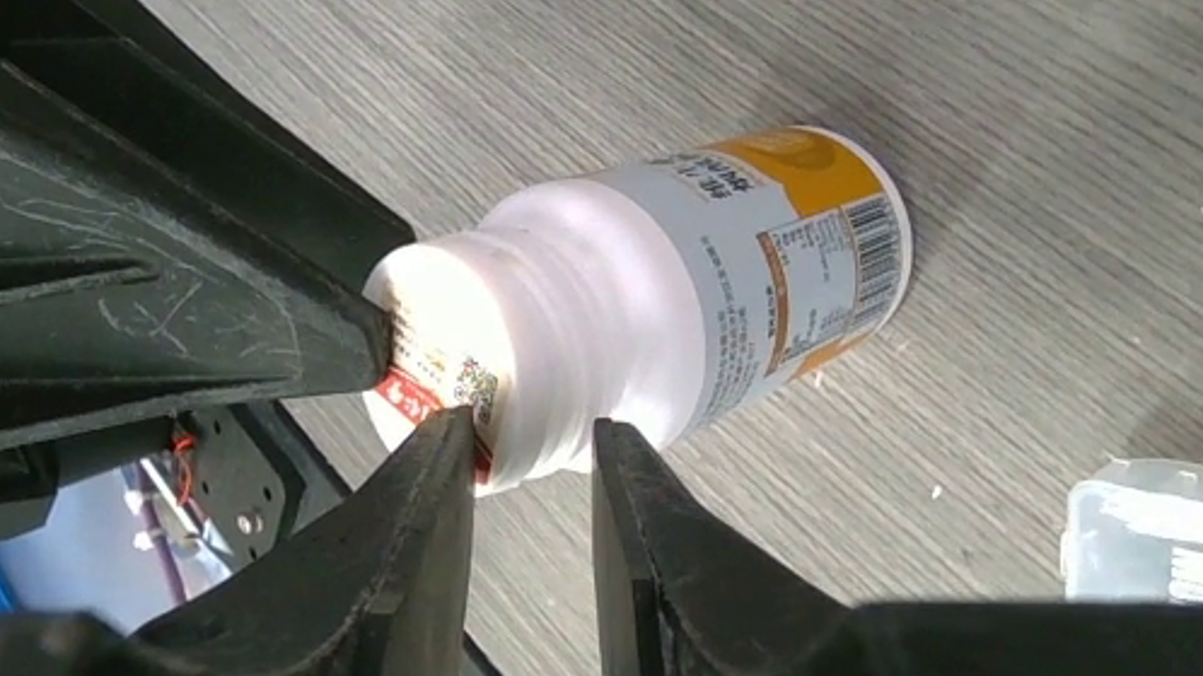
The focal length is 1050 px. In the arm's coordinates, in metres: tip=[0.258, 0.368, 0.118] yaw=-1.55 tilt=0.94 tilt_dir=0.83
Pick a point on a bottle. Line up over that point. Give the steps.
Bottle: at (658, 286)
Spot straight below the gripper: (525, 432)
Offset right in the image ≈ 0.006 m
Offset up in the image ≈ 0.019 m
Image right, in the arm's axes = (cos(yaw), sin(yaw)) = (cos(-1.55), sin(-1.55)) = (0.021, -1.000)
Image up, in the arm's axes = (-sin(yaw), cos(yaw)) = (1.000, 0.021)
Move = offset right × image right + offset up × image up = 0.006 × (0.021, -1.000) + 0.019 × (1.000, 0.021) = (0.019, -0.006) m
New position = tip + move = (0.258, 0.368) + (0.019, -0.006) = (0.277, 0.362) m
Length of the move = √(0.019² + (-0.006)²) = 0.01992 m
Already lined up (within 0.02 m)? 0.01992 < 0.02, so yes
